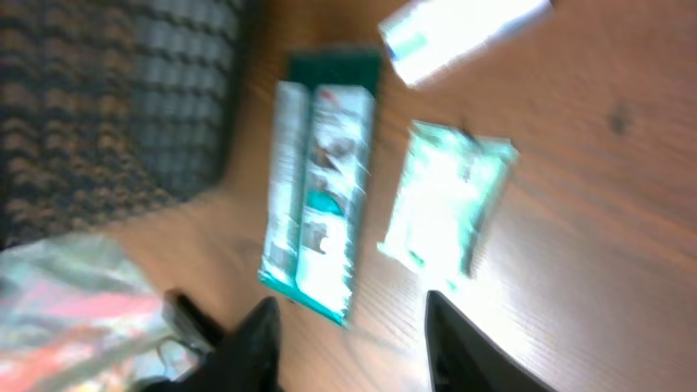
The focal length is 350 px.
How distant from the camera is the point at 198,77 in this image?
0.412 m

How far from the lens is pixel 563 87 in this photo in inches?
10.13

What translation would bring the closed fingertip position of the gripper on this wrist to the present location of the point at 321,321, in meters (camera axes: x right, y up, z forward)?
(-0.029, -0.122, 0.339)

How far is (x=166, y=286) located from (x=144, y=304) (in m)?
0.546

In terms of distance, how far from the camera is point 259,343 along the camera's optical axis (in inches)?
2.97

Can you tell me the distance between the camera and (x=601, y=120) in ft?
0.806

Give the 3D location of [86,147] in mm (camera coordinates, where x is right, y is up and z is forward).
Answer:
(-257, 46, 347)

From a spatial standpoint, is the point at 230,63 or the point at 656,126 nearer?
the point at 656,126

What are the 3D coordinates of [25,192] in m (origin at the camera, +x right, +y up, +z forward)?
(-0.296, 0.002, 0.324)

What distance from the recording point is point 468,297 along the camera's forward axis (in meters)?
0.317

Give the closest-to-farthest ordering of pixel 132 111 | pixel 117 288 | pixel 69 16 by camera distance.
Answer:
pixel 69 16, pixel 132 111, pixel 117 288

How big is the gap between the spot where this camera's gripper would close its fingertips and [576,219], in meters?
0.240

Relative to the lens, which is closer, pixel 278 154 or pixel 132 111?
pixel 132 111

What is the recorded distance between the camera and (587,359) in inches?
10.45

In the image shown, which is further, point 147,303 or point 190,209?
point 147,303

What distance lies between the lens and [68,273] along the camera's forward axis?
0.930 m

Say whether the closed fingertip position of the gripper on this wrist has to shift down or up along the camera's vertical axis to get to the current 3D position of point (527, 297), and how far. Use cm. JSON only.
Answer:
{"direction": "down", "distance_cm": 5.0}

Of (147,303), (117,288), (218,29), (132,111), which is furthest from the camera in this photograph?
(147,303)

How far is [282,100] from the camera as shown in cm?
42.6

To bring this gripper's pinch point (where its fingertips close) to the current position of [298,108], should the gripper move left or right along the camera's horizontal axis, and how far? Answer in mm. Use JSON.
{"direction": "left", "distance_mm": 53}

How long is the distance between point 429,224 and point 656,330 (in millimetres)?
175

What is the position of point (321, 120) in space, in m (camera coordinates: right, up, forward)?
(-0.025, 0.080, 0.381)

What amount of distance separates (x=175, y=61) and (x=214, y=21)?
65 millimetres

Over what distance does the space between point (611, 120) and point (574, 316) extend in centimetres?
14.7

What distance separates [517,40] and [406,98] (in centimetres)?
10.2

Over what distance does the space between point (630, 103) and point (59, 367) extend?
1.403 m

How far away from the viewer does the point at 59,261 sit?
90.7 cm
